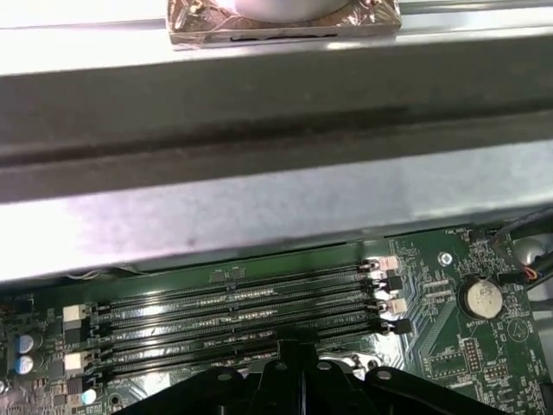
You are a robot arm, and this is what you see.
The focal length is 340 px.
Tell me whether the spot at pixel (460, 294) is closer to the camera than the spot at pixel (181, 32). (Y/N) Y
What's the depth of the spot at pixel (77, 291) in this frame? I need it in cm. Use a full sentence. The spot at pixel (77, 291) sits 16.9 centimeters from the camera.
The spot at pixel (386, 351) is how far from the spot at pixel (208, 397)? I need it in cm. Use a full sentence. Going straight from the spot at pixel (208, 397) to the spot at pixel (386, 351) covers 11.8 centimeters.
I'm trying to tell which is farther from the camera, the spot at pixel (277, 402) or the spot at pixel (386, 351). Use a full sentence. In this photo, of the spot at pixel (277, 402) and the spot at pixel (386, 351), the more distant one is the spot at pixel (386, 351).
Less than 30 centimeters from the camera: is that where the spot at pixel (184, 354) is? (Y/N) Y
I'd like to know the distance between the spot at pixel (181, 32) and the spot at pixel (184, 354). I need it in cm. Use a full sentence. The actual distance between the spot at pixel (181, 32) and the spot at pixel (184, 354) is close to 19.5 centimeters.
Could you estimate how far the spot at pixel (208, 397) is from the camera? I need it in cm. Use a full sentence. The distance between the lens and the spot at pixel (208, 397) is 9.0 centimeters.
